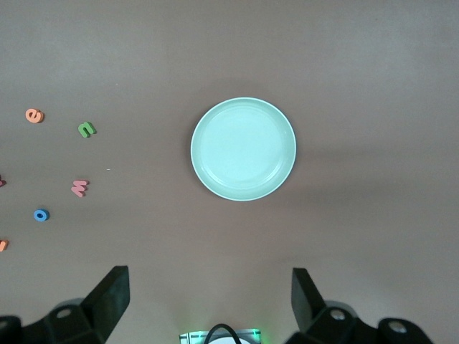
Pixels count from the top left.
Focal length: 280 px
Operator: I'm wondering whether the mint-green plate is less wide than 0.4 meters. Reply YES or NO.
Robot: YES
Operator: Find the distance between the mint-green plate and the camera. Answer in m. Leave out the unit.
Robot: 0.537
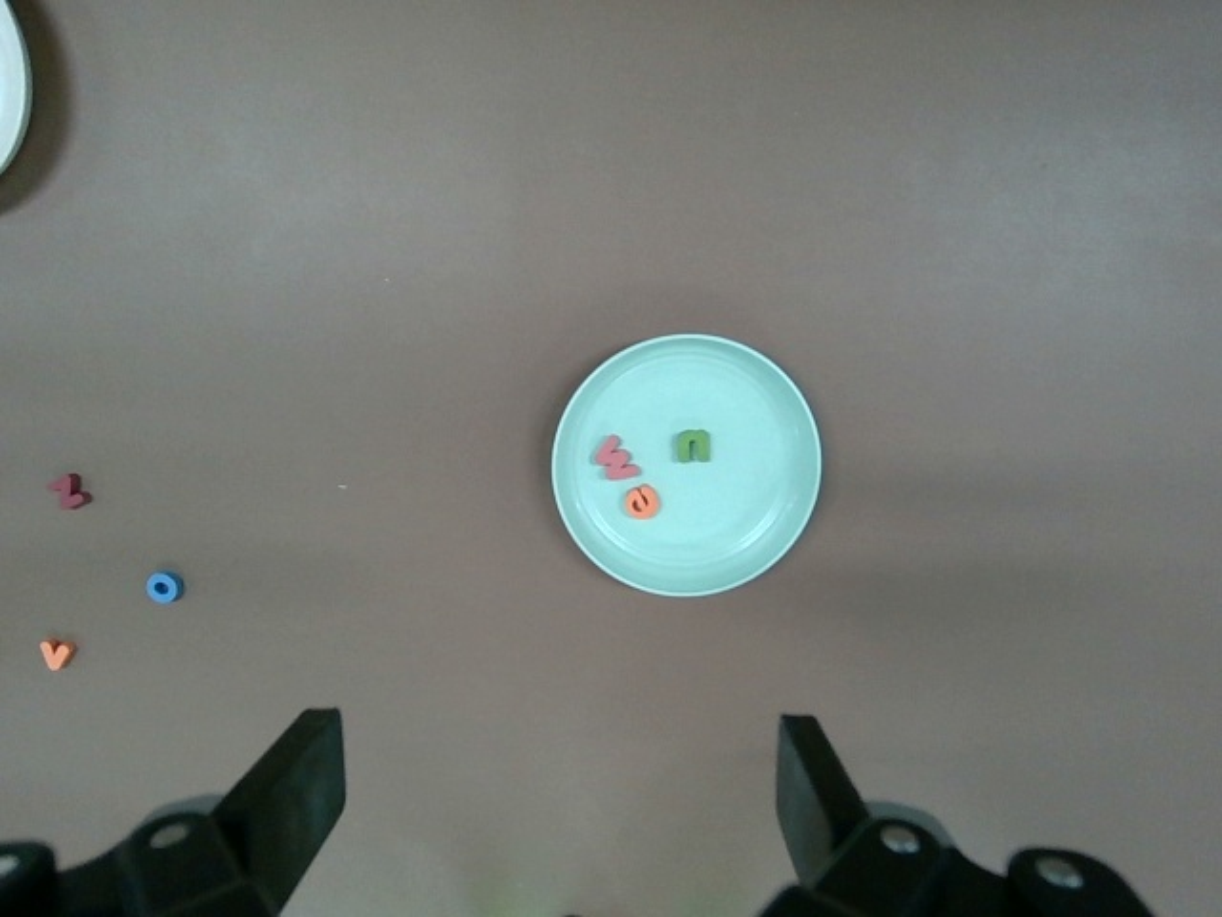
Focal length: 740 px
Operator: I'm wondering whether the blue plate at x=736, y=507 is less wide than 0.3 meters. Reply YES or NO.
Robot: YES
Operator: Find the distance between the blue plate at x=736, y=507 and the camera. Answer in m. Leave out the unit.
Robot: 0.572
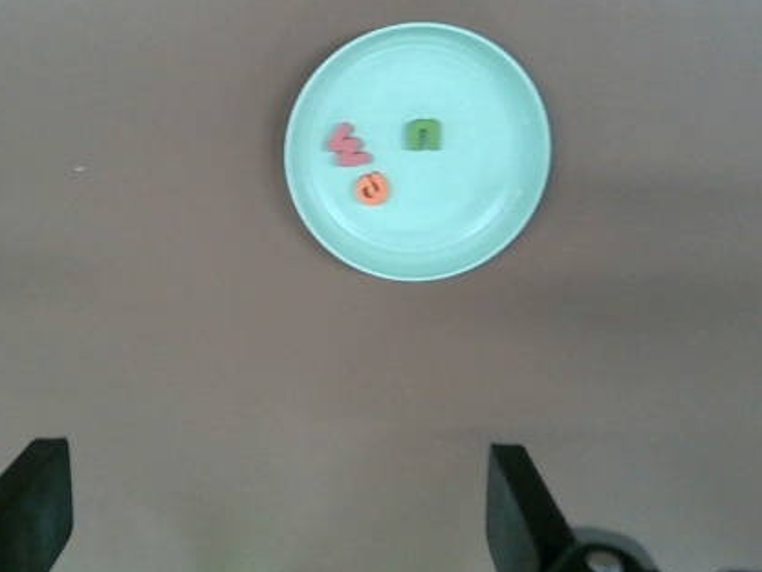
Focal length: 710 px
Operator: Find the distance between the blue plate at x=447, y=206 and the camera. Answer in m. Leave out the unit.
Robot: 0.564
